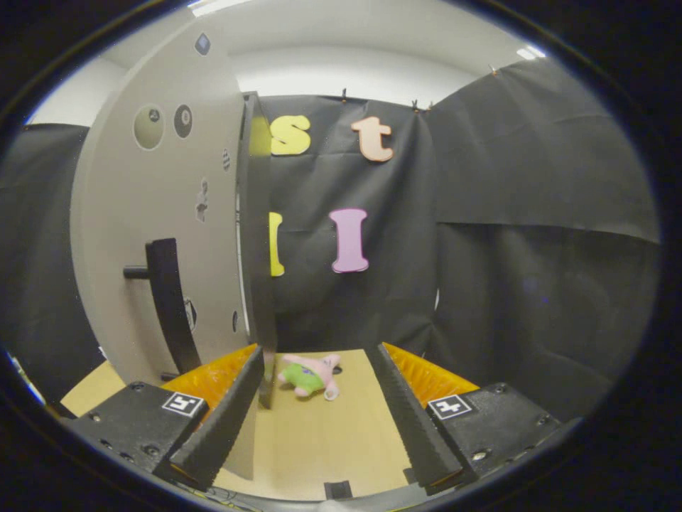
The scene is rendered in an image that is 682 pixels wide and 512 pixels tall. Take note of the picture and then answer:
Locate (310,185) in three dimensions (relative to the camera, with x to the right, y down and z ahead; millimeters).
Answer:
(-132, -361, 969)

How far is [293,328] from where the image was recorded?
1035 mm

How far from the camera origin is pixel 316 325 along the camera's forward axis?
105.7 cm

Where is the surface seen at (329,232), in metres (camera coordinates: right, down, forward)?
(-0.047, -0.120, 1.004)

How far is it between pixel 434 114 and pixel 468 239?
28.97 inches

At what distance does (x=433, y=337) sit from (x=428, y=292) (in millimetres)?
286

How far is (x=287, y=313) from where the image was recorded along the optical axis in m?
1.018

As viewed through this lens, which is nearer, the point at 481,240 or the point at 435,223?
the point at 481,240

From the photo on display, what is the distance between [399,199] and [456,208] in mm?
274

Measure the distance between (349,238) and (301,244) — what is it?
213 millimetres

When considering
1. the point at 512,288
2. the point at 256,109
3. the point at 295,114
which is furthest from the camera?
the point at 295,114

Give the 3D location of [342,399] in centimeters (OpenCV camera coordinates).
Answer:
(1.8, 54.5, 61.9)

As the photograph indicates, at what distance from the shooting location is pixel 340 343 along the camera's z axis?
3.607ft

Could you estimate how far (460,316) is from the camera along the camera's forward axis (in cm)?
89.2

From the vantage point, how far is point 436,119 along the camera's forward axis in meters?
0.861

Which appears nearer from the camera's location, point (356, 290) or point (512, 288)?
point (512, 288)

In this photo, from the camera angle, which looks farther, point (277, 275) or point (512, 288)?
point (277, 275)

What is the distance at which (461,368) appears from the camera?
0.818m

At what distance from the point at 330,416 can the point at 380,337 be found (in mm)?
643

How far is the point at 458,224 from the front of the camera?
891 millimetres

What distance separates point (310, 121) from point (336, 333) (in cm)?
120.9

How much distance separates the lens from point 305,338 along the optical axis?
105.7 centimetres

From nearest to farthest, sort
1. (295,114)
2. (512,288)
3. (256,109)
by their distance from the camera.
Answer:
1. (256,109)
2. (512,288)
3. (295,114)
